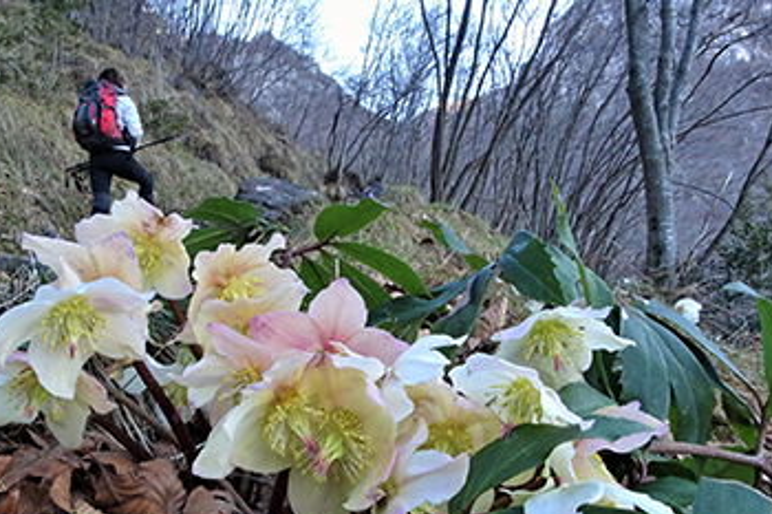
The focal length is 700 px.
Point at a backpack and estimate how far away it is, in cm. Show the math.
Pixel: (98, 118)
Opposite edges: (93, 80), (100, 151)
Size in the image = √((100 − 93)² + (151 − 80)²) = 71 px
Actual size ≈ 49.9 cm
Depth = focal length × actual size ÷ size in the image = 700 × 49.9 ÷ 71 = 492.0 cm
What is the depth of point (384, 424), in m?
0.921
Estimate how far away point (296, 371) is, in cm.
92.5
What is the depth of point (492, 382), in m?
0.982
